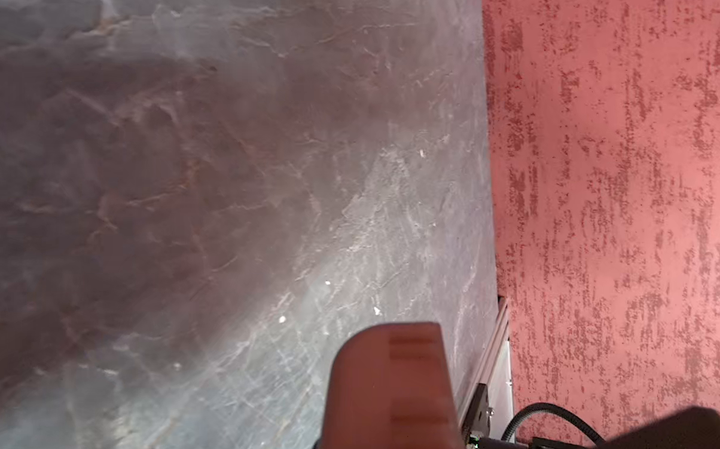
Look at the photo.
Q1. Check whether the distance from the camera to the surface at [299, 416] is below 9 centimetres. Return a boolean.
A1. false

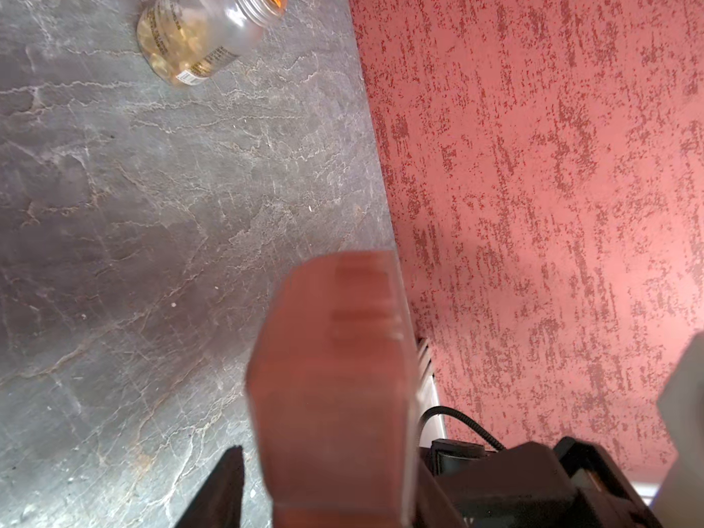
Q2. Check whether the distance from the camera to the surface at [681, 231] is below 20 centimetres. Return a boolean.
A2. false

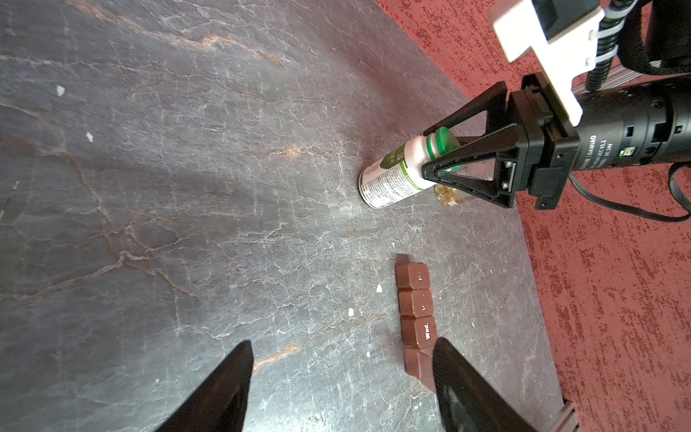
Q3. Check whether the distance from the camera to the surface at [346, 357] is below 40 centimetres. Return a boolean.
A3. true

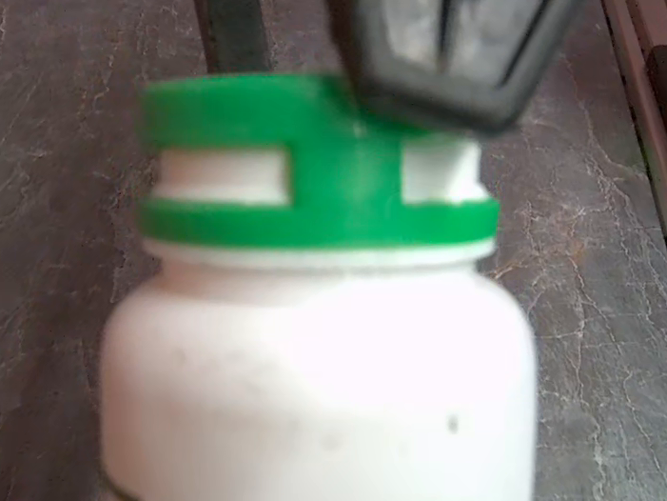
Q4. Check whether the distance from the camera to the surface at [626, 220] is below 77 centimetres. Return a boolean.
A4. true

